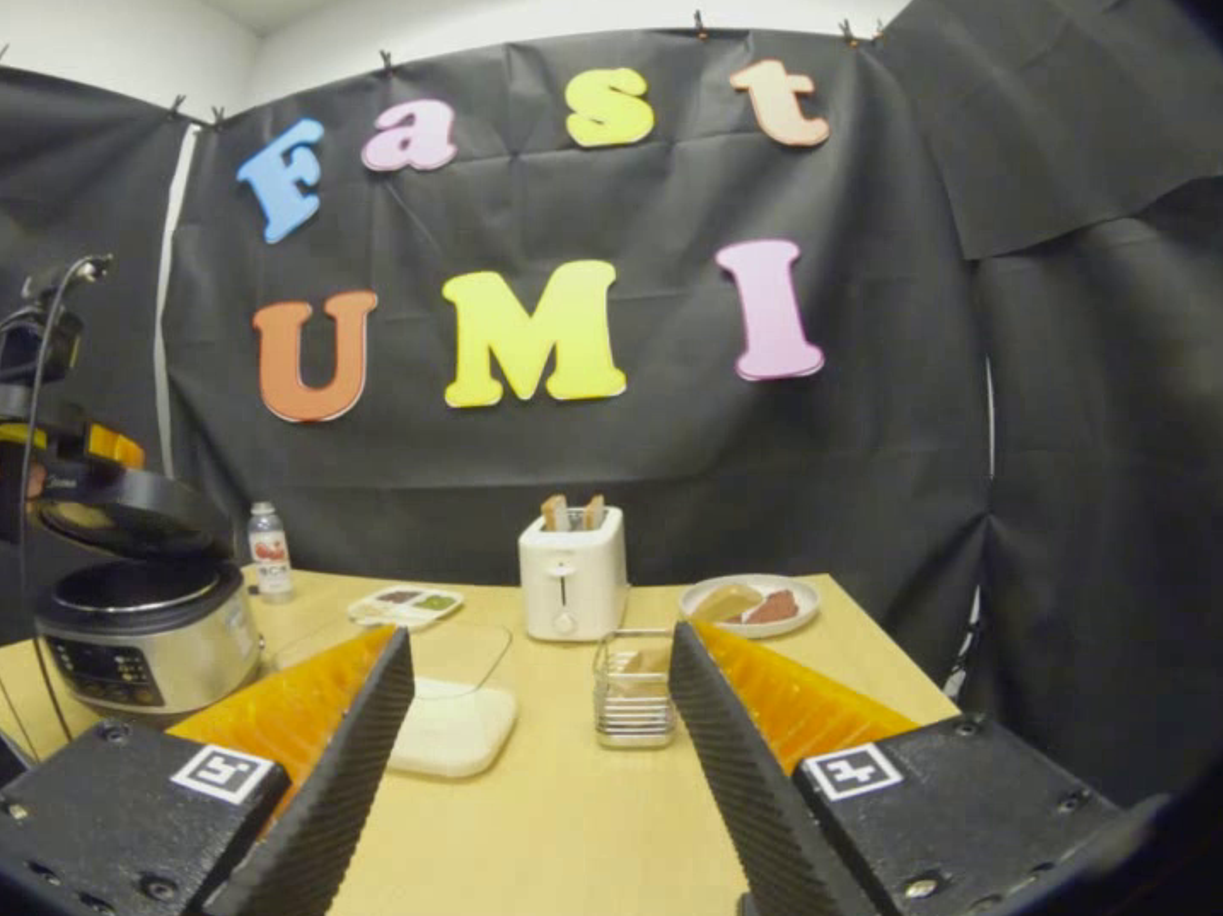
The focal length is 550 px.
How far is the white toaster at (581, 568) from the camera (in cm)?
71.6
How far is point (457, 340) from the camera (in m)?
1.09
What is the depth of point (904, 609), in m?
0.85
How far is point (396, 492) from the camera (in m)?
1.09
